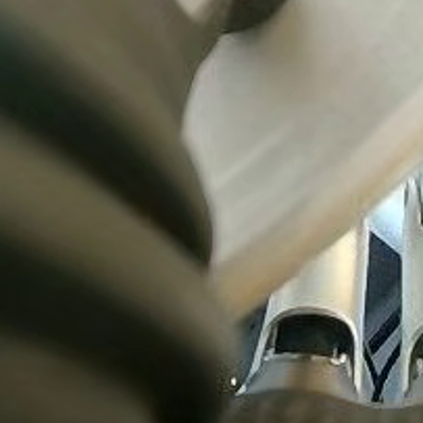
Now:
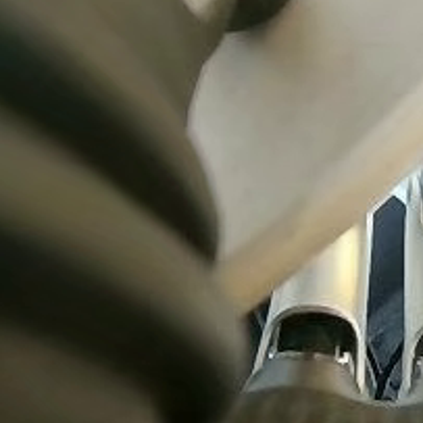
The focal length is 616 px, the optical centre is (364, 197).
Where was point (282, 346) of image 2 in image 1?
on the gripper
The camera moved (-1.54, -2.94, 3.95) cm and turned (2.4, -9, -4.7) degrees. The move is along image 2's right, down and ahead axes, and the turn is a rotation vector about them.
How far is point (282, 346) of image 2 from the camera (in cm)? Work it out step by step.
Same point in image 1: it moves with the camera, so can't triangulate
Estimated depth ≈ 10.1 cm
